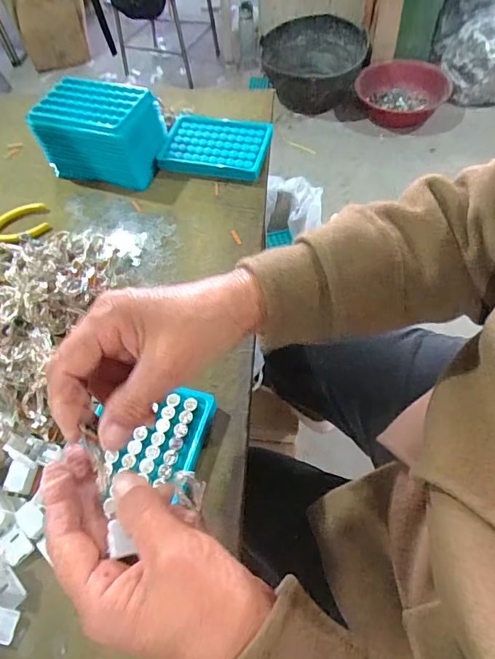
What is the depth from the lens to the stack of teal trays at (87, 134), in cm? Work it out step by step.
Edges: (30, 130), (166, 130)
Actual size across the line of sight ≈ 16.9 cm
Size in the image = 166 − 30 = 136 px
Focal length ≈ 440 px
Distance = focal length × actual size ÷ size in the image = 440 × 16.9 ÷ 136 = 54.7 cm
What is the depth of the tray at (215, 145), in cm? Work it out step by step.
Edges: (165, 141), (268, 152)
Actual size across the line of sight ≈ 13.5 cm
Size in the image = √((268 − 165)² + (152 − 141)²) = 104 px
Distance = focal length × actual size ÷ size in the image = 440 × 13.5 ÷ 104 = 57.1 cm
